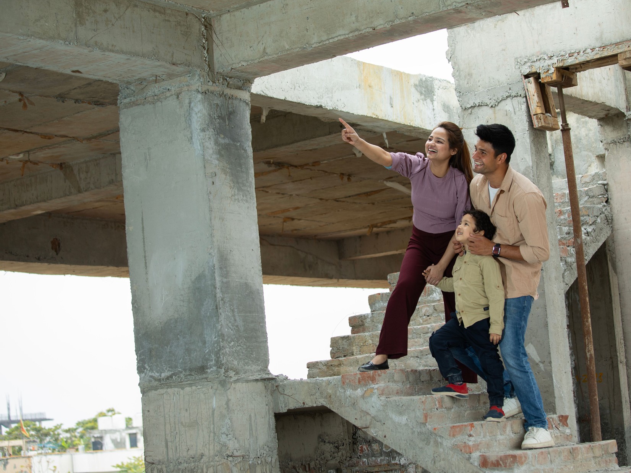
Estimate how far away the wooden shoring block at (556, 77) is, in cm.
754.3
